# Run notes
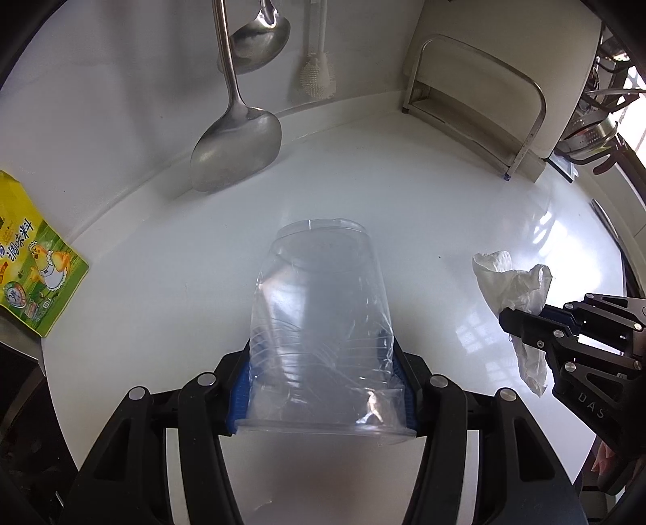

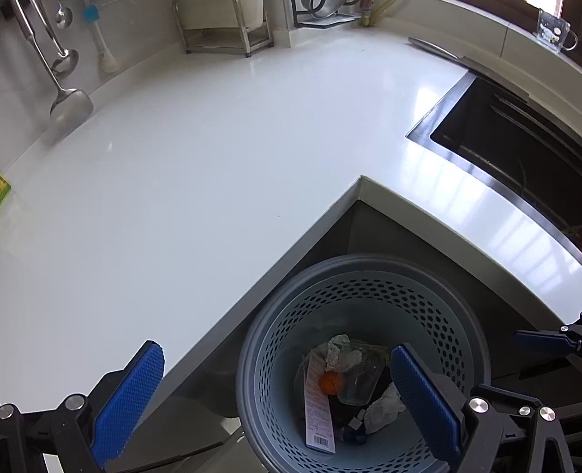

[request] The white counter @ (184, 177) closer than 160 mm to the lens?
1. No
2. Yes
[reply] 1. No
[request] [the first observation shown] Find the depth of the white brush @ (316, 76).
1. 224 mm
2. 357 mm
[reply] 1. 224 mm
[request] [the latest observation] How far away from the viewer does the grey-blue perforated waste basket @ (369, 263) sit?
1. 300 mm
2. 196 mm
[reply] 1. 300 mm
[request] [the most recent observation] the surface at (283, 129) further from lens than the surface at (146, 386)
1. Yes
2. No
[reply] 1. Yes
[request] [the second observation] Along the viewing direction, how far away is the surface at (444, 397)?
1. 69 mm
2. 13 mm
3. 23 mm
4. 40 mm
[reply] 1. 69 mm
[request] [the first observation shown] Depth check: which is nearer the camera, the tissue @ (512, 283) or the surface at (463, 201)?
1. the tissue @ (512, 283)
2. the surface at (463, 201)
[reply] 1. the tissue @ (512, 283)
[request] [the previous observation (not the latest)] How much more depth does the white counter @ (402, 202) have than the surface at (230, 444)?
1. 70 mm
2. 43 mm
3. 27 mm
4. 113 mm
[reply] 4. 113 mm
